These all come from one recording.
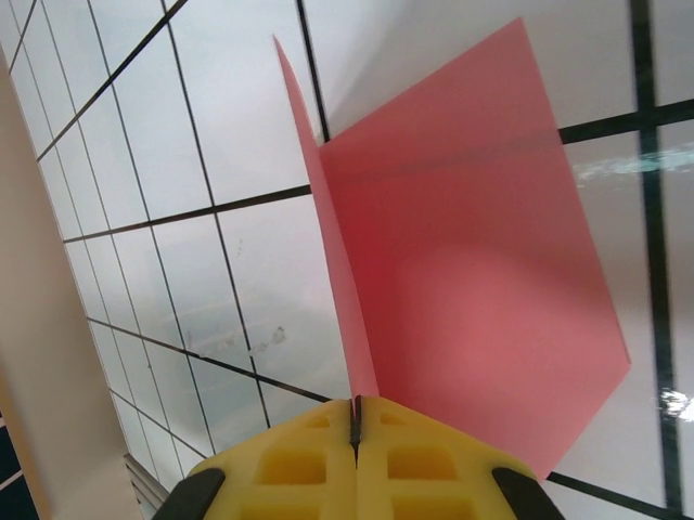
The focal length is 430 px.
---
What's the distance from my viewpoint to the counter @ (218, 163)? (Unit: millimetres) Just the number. 220
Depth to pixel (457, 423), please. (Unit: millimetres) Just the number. 150
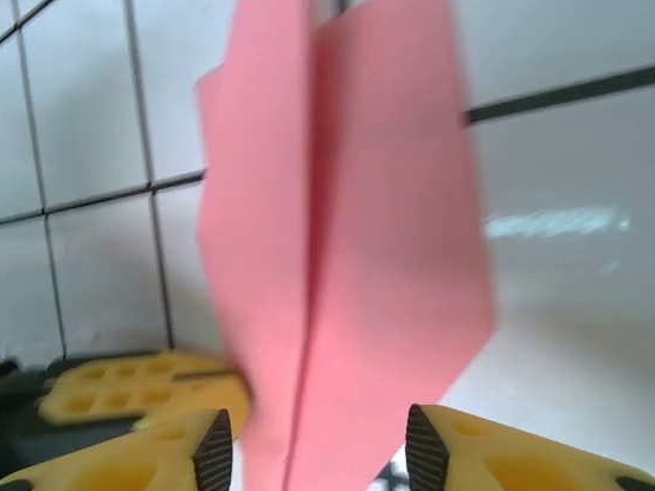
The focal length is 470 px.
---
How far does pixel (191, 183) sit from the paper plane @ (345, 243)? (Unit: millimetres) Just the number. 72
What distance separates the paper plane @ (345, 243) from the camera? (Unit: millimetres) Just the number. 140
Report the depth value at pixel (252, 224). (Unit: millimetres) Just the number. 155
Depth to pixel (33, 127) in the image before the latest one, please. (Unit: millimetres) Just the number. 488
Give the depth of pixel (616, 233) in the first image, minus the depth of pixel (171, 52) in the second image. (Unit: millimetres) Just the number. -75
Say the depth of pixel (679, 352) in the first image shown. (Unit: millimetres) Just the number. 99
